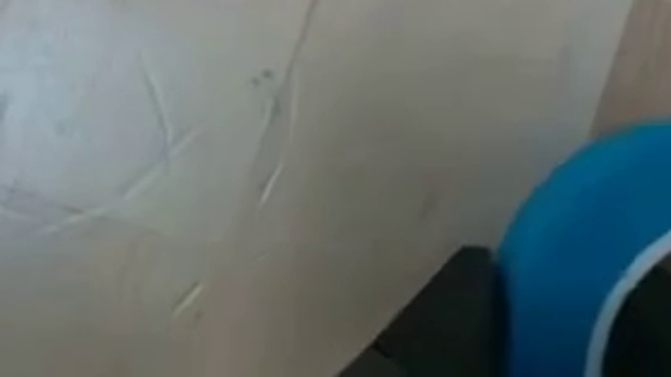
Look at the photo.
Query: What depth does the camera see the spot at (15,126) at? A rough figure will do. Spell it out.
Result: ten centimetres
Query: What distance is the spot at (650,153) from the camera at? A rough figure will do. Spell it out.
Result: eight centimetres
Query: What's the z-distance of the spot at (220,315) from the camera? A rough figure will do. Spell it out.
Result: ten centimetres
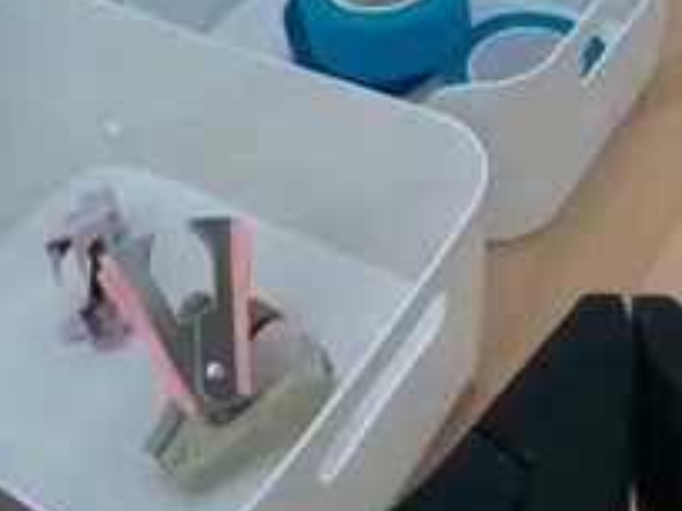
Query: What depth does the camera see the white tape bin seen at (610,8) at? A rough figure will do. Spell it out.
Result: thirty-three centimetres
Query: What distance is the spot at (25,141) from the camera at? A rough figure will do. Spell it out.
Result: forty centimetres
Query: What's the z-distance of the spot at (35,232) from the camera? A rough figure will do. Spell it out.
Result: forty centimetres
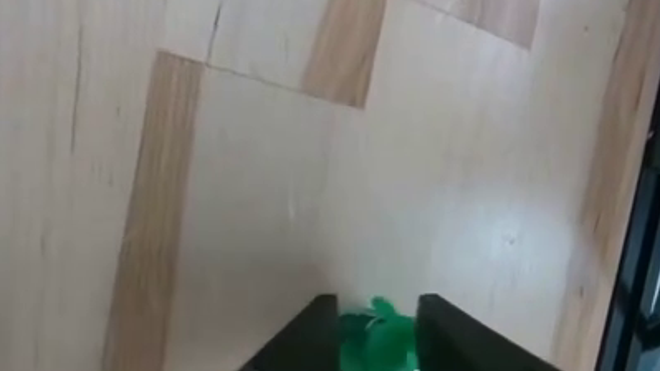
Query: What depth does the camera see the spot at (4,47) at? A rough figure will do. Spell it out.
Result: eight centimetres
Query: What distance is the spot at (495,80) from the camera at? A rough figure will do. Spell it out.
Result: thirteen centimetres
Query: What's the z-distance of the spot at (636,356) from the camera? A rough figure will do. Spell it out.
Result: seventeen centimetres
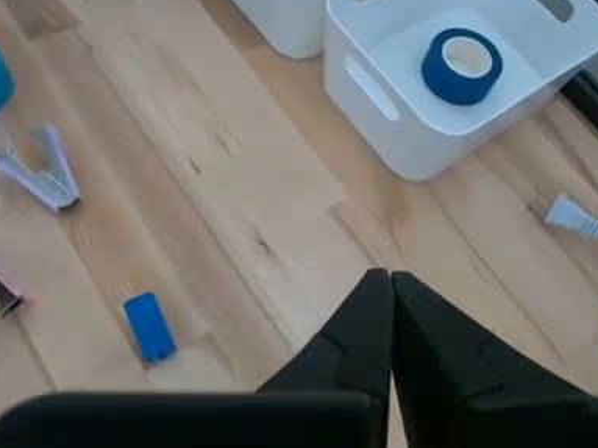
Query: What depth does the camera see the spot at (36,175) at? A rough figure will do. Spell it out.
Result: thirty-four centimetres
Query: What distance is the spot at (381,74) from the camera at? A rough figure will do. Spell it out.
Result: thirty-one centimetres
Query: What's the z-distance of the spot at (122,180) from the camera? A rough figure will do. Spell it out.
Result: thirty-six centimetres
